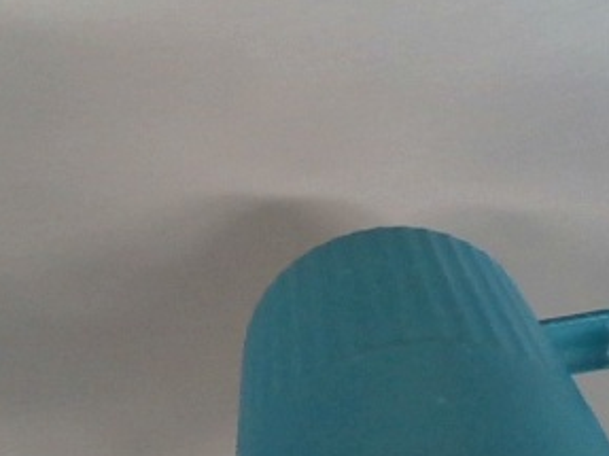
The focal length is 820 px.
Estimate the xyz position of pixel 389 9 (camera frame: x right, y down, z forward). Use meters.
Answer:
(0.025, -0.065, 0.253)

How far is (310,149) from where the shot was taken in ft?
0.86

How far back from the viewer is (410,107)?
26.1 cm

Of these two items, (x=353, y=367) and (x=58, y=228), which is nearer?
(x=353, y=367)

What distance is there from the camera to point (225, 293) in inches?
10.81

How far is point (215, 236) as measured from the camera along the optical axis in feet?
0.88

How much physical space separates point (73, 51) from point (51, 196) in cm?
4.5

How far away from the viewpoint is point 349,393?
143mm

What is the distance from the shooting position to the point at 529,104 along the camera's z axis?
0.861 feet

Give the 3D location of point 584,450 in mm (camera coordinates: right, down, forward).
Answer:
(46, 37, 134)

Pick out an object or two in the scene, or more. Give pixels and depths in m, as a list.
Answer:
- cup (438, 442): 0.126 m

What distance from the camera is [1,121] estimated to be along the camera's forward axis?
0.833 feet

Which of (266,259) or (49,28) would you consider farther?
(266,259)

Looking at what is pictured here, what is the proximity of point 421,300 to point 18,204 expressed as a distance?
0.15 metres

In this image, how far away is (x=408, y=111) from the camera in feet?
0.86

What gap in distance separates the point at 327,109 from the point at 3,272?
0.386 ft
